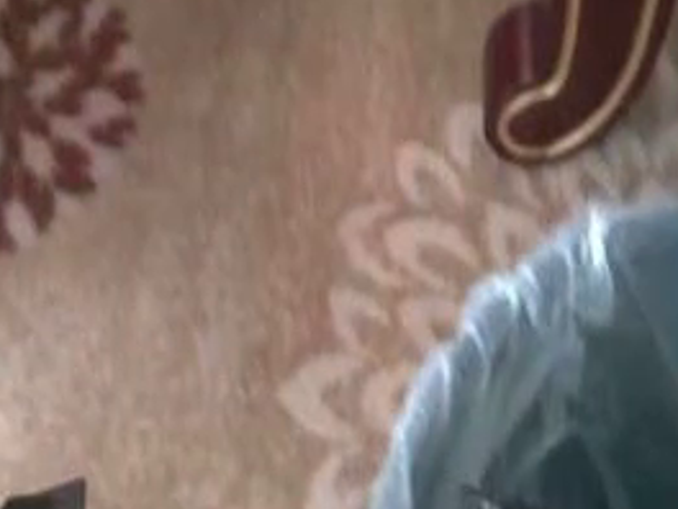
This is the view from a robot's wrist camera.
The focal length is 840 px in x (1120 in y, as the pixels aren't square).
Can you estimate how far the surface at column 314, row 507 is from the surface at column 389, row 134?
roughly 0.200 meters
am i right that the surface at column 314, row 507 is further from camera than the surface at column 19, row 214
nope
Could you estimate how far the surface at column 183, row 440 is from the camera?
roughly 0.490 meters
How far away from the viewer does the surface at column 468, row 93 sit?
roughly 0.586 meters
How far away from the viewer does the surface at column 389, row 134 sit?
roughly 0.570 meters
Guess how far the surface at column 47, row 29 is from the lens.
roughly 0.628 meters
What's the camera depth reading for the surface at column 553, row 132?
roughly 0.558 meters
